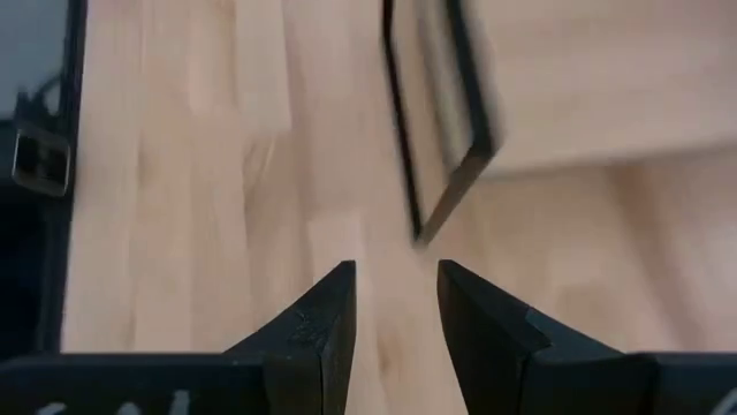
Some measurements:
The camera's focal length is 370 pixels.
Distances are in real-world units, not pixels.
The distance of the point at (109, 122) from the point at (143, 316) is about 18 cm.
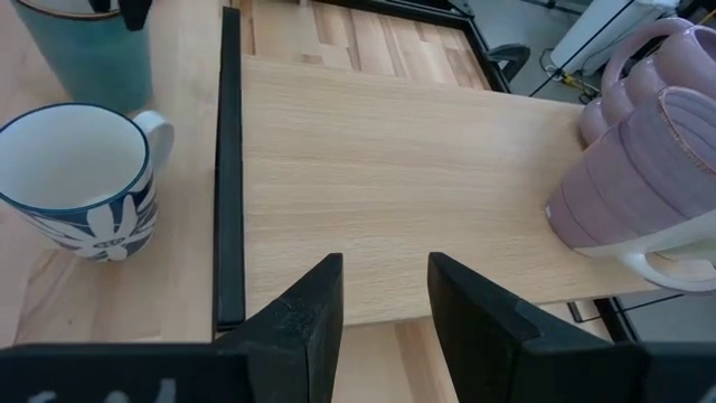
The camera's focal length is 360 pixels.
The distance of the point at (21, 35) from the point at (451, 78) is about 56 cm.
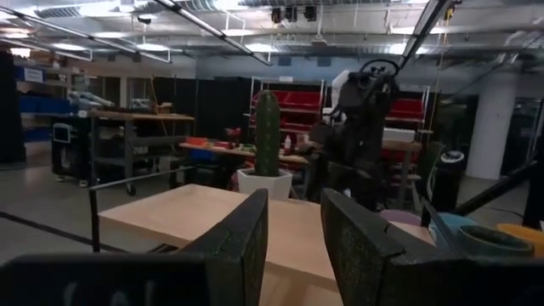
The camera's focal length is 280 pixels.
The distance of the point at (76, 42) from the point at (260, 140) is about 573 cm.
